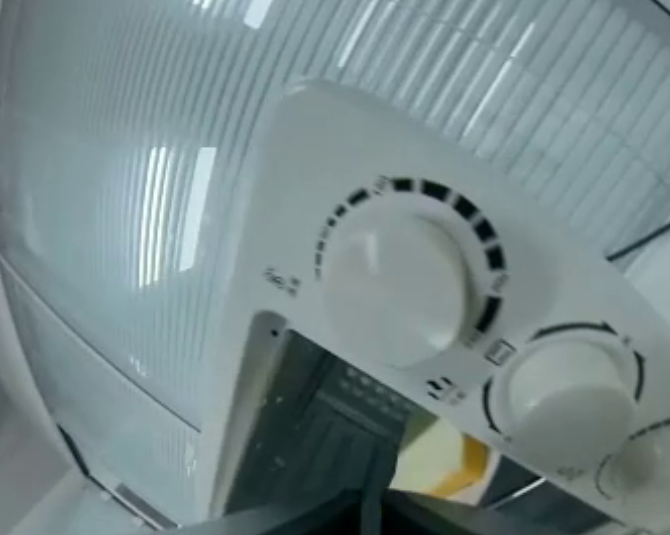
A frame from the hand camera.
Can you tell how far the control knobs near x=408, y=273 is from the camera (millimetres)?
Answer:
approximately 68 mm
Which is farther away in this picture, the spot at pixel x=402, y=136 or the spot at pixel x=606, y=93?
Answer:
the spot at pixel x=606, y=93
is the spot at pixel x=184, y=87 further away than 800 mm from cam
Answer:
no
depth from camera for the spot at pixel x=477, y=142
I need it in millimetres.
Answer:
approximately 326 mm
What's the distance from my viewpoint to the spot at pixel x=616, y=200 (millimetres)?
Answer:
approximately 278 mm
